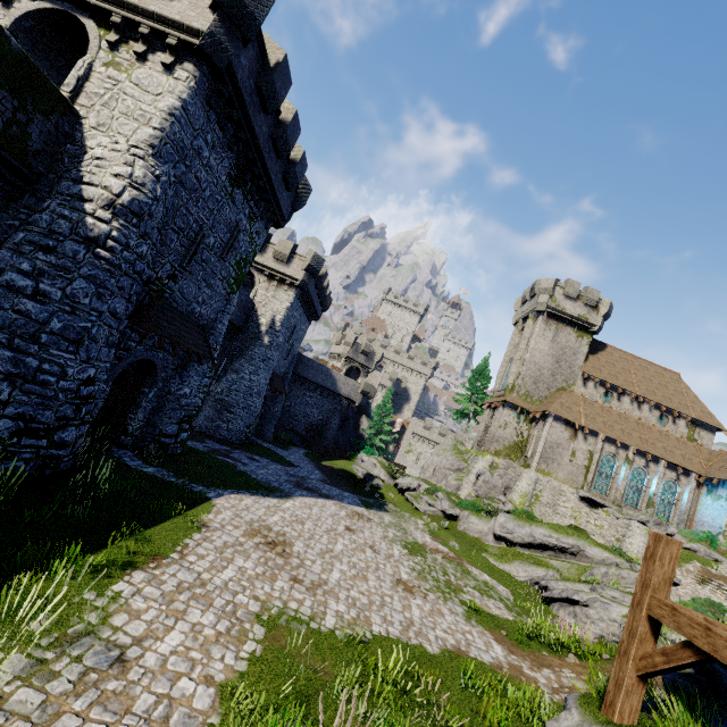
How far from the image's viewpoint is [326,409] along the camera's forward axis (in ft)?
160

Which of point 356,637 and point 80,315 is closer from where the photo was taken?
point 356,637

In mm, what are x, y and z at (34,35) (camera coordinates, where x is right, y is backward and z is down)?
(-11302, -12492, -11262)

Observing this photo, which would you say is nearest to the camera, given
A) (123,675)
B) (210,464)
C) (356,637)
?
(123,675)

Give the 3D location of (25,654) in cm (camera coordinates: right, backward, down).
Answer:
(-428, -460, 369)

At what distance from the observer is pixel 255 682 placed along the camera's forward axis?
6.15 meters

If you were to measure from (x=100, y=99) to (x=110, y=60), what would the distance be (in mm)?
1455

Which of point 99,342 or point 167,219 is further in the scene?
point 167,219

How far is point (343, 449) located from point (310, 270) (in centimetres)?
2557

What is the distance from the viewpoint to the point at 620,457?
34.0 metres

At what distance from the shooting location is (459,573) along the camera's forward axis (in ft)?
59.0

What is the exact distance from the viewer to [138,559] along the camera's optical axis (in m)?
8.11

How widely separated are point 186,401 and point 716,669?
1983 cm

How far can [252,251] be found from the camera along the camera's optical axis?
20.3 metres

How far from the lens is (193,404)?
19312mm

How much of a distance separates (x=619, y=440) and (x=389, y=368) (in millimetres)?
44982

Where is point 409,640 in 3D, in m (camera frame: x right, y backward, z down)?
(1.22, -9.66, 7.35)

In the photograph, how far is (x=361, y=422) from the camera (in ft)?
168

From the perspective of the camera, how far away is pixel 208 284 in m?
17.4

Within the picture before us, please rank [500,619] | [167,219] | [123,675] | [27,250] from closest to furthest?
[123,675] → [27,250] → [167,219] → [500,619]

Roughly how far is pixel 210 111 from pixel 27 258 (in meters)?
7.73

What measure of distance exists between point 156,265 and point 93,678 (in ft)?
40.1

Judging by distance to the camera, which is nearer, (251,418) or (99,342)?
(99,342)
